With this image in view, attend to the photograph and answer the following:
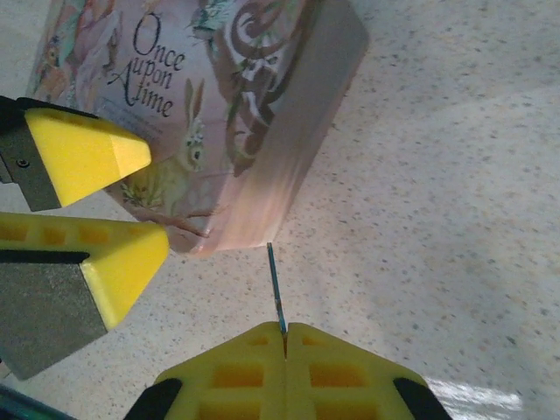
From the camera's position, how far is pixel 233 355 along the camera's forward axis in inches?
2.87

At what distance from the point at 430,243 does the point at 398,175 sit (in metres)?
0.047

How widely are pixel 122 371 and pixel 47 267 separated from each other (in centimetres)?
31.7

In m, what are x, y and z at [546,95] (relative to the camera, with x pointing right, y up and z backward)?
(0.143, 0.063, -0.182)

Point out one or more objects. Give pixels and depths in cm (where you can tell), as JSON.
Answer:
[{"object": "pink illustrated tin", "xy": [220, 106], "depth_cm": 18.7}, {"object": "key", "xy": [276, 289]}]

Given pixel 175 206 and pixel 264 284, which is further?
pixel 264 284

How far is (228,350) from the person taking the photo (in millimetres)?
75

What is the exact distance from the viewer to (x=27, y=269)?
98 millimetres

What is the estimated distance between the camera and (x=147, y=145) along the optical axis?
205mm

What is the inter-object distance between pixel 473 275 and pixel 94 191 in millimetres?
231

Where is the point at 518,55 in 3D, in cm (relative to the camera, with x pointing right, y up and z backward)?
(13.2, 8.8, -18.9)

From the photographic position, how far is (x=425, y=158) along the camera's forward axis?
0.698ft

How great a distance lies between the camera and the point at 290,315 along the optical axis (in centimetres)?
25.9

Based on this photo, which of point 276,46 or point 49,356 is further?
point 276,46

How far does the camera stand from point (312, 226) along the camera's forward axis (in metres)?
0.251

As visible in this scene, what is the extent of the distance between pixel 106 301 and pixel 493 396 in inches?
8.21

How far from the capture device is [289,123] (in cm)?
19.5

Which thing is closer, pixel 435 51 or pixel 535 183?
pixel 535 183
